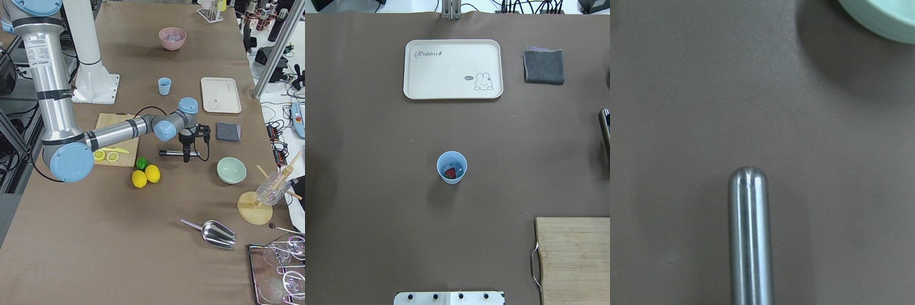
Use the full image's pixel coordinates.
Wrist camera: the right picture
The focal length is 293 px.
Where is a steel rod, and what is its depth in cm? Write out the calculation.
Location: (749, 241)
Edges: (729, 237), (769, 235)
Size in pixels = √((769 − 729)² + (237 − 235)²) = 40 px
Real size ≈ 2.4 cm
Depth = focal length × real size ÷ size in pixels = 293 × 2.4 ÷ 40 = 17.6 cm
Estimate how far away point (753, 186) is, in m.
0.18
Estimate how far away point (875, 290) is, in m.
0.20
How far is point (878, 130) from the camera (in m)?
0.20
